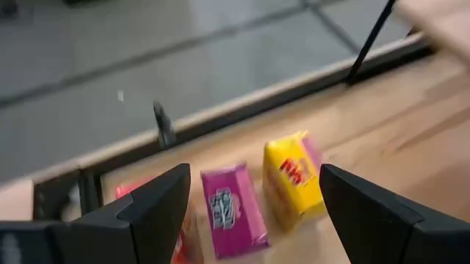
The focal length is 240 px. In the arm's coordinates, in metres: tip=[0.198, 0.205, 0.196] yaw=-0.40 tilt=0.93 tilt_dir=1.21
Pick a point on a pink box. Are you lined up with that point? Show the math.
Pink box: at (234, 209)
Where the gripper would land if lowered straight down: (255, 220)
Offset right in the image ≈ -0.016 m
Offset up in the image ≈ 0.009 m
Image right, in the arm's axes = (cos(yaw), sin(yaw)) = (cos(-0.40), sin(-0.40)) = (0.921, -0.389)
Image up, in the arm's axes = (-sin(yaw), cos(yaw)) = (0.389, 0.921)
Move = offset right * image right + offset up * image up = -0.016 * (0.921, -0.389) + 0.009 * (0.389, 0.921) = (-0.011, 0.015) m
New position = tip + move = (0.198, 0.205) + (-0.011, 0.015) = (0.187, 0.220) m
Distance to move = sqrt((-0.011)^2 + 0.015^2) = 0.019 m
Lined up (within 0.02 m)? 0.019 < 0.02, so yes
